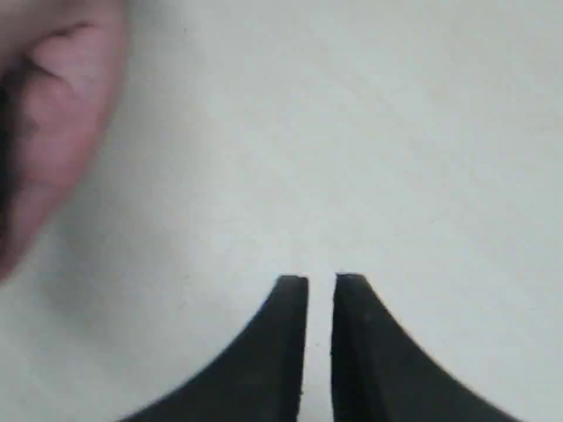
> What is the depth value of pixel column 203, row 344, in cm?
Approximately 29.3 centimetres.
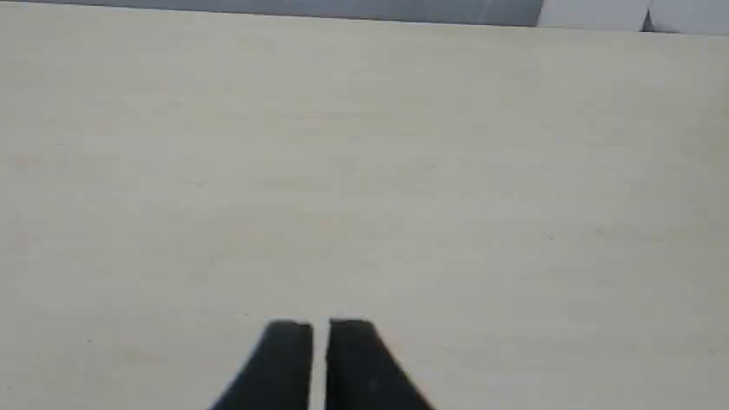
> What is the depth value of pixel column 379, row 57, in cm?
Approximately 64.0 centimetres.
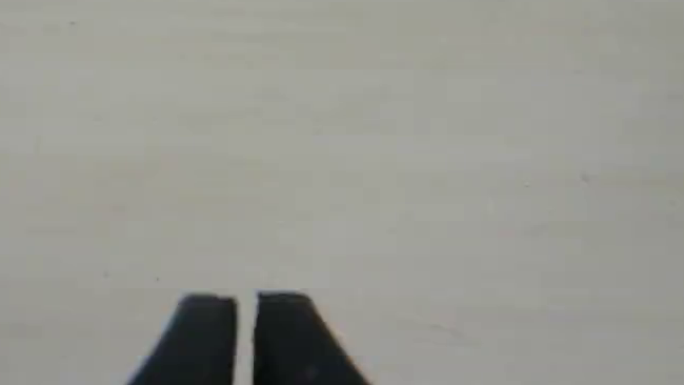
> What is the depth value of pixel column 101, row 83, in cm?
Approximately 47.4 centimetres.
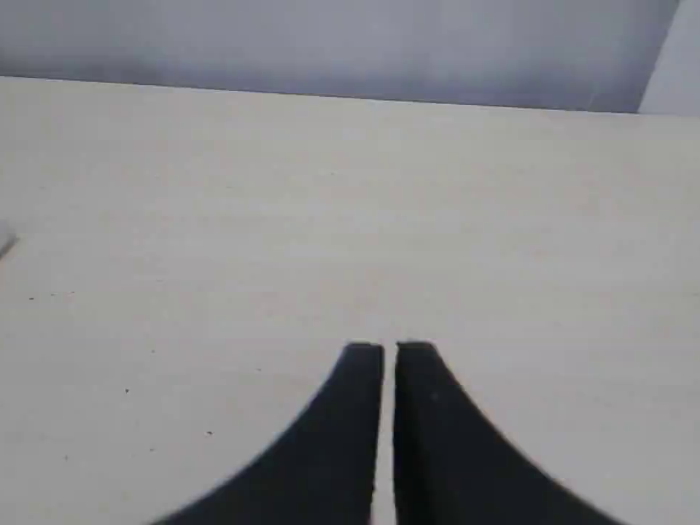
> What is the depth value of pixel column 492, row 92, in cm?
Approximately 73.0 centimetres.
